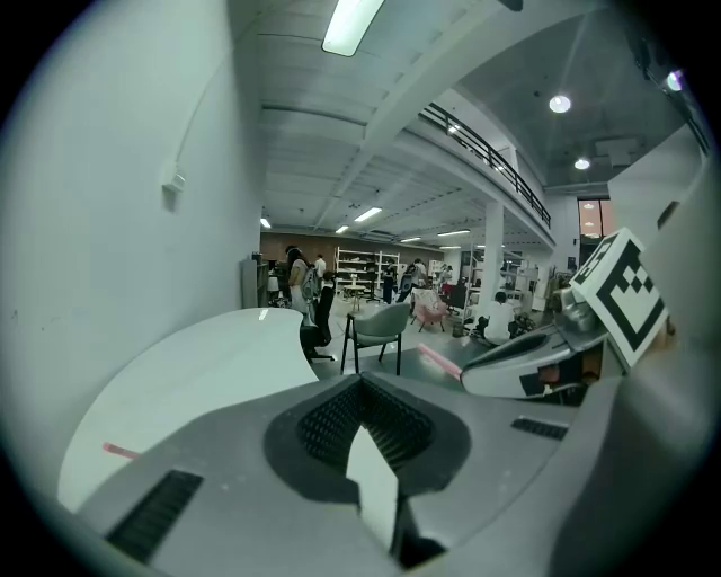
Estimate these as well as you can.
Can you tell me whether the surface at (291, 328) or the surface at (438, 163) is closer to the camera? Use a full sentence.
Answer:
The surface at (291, 328) and the surface at (438, 163) differ in depth, and the closer of them is the surface at (291, 328).
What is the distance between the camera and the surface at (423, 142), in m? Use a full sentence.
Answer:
The surface at (423, 142) appears at a camera distance of 1.59 m.
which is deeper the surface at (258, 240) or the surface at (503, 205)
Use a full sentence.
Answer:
When the surface at (258, 240) and the surface at (503, 205) are compared by camera distance, the farther is the surface at (503, 205).
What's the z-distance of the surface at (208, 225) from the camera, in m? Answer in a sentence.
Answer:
The distance between the camera and the surface at (208, 225) comes out to 0.73 m.
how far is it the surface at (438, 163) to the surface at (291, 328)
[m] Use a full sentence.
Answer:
From the surface at (438, 163) to the surface at (291, 328) it is 2.42 m.
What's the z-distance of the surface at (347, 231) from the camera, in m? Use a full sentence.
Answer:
Looking through the camera, the surface at (347, 231) is about 4.85 m away.
